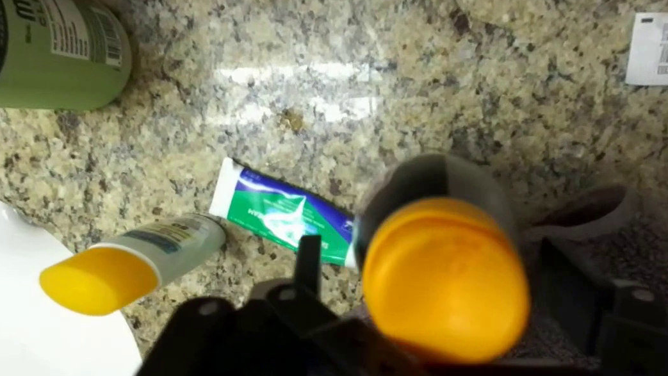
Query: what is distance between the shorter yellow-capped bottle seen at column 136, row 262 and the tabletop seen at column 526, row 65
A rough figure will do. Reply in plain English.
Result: As the crow flies, the shorter yellow-capped bottle seen at column 136, row 262 to the tabletop seen at column 526, row 65 is 22 cm.
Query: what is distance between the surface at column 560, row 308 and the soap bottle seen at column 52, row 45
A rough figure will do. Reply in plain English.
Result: As the crow flies, the surface at column 560, row 308 to the soap bottle seen at column 52, row 45 is 24 cm.
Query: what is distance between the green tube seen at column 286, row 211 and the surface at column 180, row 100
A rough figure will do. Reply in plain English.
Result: As the crow flies, the green tube seen at column 286, row 211 to the surface at column 180, row 100 is 9 cm.
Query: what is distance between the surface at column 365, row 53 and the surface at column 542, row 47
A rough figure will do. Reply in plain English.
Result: As the crow flies, the surface at column 365, row 53 to the surface at column 542, row 47 is 9 cm.
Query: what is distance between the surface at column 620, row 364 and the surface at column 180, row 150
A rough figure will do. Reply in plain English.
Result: As the crow flies, the surface at column 620, row 364 to the surface at column 180, row 150 is 26 cm.
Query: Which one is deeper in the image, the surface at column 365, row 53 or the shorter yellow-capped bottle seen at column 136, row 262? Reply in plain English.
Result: Of the pair the shorter yellow-capped bottle seen at column 136, row 262 and the surface at column 365, row 53, the one farther out is the surface at column 365, row 53.
